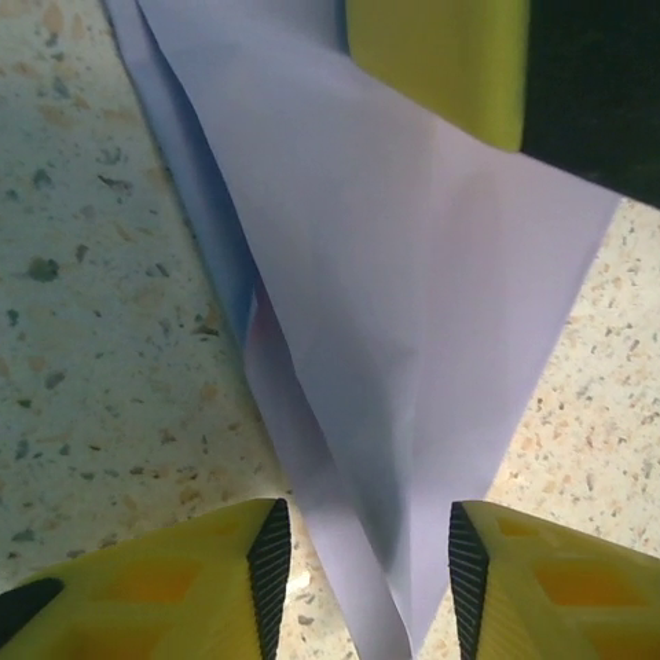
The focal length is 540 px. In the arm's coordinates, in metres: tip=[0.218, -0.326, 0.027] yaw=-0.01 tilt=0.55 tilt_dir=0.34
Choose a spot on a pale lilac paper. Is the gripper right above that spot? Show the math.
Pale lilac paper: at (403, 303)
Going straight down, the gripper lands at: (330, 483)
Offset right in the picture: about 0.017 m
Offset up in the picture: about 0.034 m
Picture right, in the arm's axes = (cos(yaw), sin(yaw)) = (cos(-0.01), sin(-0.01)) = (1.000, -0.010)
Picture up, in the arm's axes = (-sin(yaw), cos(yaw)) = (0.010, 1.000)
Move = offset right * picture right + offset up * picture up = 0.017 * (1.000, -0.010) + 0.034 * (0.010, 1.000) = (0.017, 0.034) m
New position = tip + move = (0.218, -0.326) + (0.017, 0.034) = (0.235, -0.292) m
Length of the move = sqrt(0.017^2 + 0.034^2) = 0.038 m
Lined up (within 0.02 m)? 0.038 >= 0.02, so no
